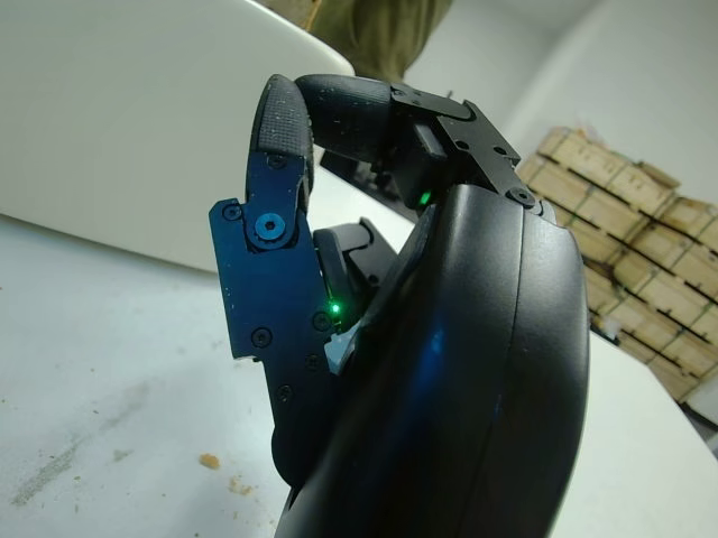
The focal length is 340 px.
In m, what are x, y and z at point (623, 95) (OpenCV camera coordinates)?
(1.894, -1.175, 2.302)

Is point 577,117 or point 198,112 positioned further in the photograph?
point 577,117

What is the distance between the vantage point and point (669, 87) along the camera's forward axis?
2195mm

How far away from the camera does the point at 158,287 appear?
0.206 metres

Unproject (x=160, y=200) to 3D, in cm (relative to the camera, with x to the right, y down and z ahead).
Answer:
(-10.9, -3.8, 19.5)

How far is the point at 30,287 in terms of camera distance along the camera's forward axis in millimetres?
164

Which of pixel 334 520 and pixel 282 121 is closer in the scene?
pixel 334 520

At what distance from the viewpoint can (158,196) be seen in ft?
0.636

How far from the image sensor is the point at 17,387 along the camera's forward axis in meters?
0.127

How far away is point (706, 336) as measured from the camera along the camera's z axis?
2186 mm

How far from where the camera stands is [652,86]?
7.320 ft

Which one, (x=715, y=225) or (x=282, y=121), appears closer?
(x=282, y=121)

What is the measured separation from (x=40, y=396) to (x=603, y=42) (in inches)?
128.94

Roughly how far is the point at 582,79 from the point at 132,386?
10.336 feet

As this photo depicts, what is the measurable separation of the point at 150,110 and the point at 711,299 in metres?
3.142

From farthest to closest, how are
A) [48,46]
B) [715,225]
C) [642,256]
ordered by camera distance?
1. [642,256]
2. [715,225]
3. [48,46]

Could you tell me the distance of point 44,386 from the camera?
0.436 feet

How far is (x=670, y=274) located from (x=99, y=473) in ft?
9.914

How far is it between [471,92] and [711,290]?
7.251 feet

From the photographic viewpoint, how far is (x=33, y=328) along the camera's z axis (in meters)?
0.149

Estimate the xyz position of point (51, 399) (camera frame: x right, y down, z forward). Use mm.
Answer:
(-117, 53, 130)

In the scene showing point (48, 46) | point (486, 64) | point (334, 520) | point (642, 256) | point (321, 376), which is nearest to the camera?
point (334, 520)

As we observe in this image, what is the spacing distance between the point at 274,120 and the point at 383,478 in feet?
0.253
